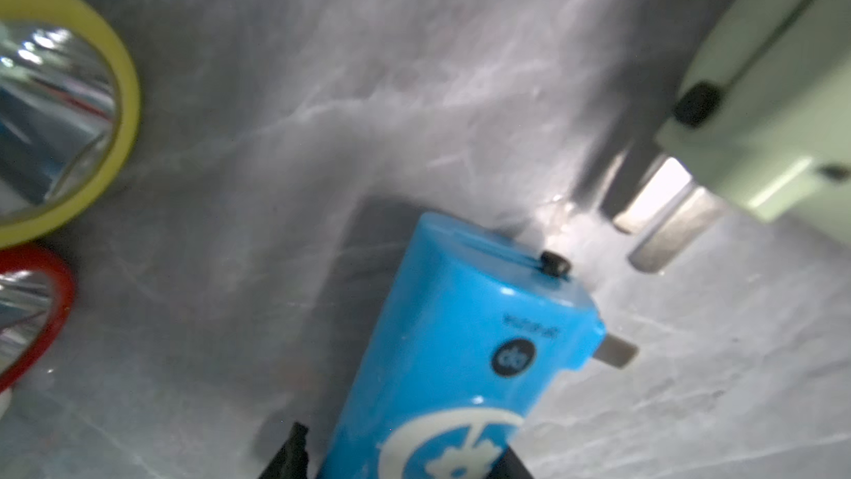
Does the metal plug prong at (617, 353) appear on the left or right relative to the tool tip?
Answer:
right
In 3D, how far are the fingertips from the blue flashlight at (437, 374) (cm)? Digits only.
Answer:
4.7
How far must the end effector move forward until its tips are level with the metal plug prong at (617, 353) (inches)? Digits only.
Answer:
0.3
